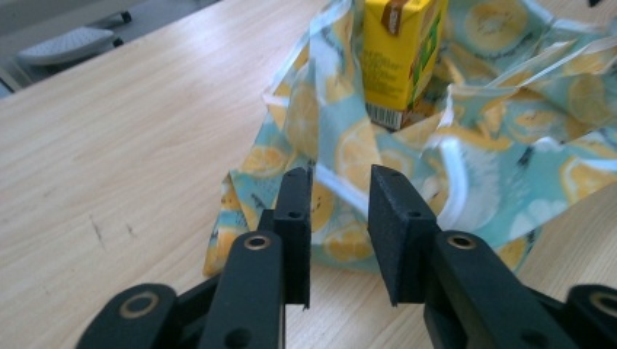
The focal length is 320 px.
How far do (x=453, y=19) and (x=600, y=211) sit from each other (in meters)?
0.18

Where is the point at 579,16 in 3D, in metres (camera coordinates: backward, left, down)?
(-0.364, -0.314, -0.183)

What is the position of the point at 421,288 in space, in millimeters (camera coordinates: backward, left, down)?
(-80, -29, 29)

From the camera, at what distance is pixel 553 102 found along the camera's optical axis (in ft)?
0.77

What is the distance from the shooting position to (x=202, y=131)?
0.31 metres

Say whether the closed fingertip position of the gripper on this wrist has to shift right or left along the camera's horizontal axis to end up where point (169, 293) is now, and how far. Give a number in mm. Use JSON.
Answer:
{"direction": "left", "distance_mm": 37}

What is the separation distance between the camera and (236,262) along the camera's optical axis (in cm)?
6.5

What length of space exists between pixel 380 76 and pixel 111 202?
0.802ft

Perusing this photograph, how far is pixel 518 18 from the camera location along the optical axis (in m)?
0.25

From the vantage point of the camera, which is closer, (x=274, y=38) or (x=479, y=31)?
(x=479, y=31)

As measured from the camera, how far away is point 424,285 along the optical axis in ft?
0.26

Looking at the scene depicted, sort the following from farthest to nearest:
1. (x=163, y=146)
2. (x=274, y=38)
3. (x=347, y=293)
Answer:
(x=274, y=38)
(x=163, y=146)
(x=347, y=293)

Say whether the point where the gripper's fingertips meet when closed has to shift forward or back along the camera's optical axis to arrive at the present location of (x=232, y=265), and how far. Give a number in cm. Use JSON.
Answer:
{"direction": "back", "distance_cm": 4.9}

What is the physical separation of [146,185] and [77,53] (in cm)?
168.2

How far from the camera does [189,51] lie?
409 mm

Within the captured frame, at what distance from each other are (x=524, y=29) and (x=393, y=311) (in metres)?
0.24

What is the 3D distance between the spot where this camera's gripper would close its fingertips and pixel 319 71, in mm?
96

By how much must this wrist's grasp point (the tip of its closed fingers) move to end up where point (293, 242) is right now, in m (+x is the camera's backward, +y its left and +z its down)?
(0.036, 0.013, 0.009)

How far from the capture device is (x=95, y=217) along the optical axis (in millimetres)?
256

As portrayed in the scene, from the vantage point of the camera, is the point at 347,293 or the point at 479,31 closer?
the point at 347,293

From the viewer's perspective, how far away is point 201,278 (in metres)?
0.21

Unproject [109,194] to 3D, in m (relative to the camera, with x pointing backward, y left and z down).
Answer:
(-0.270, 0.171, 0.017)

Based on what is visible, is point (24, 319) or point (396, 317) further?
point (24, 319)

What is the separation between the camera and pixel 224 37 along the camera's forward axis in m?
0.43

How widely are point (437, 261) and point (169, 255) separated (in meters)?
0.21

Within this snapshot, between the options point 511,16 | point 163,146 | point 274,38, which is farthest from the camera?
point 274,38

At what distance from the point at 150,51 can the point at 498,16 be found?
1.327ft
